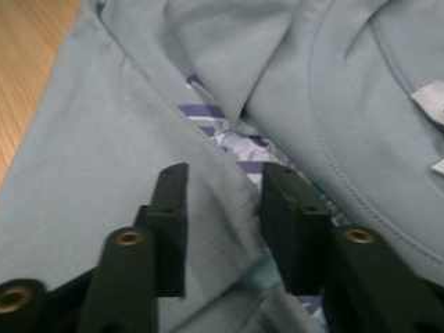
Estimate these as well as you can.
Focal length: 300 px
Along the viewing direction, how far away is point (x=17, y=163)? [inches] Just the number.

4.0

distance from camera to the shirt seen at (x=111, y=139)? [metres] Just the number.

0.123

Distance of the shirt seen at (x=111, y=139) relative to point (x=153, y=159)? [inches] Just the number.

1.3

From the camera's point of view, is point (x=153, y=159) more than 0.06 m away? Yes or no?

yes

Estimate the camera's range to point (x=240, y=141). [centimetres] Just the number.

12.8

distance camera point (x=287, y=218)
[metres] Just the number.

0.075

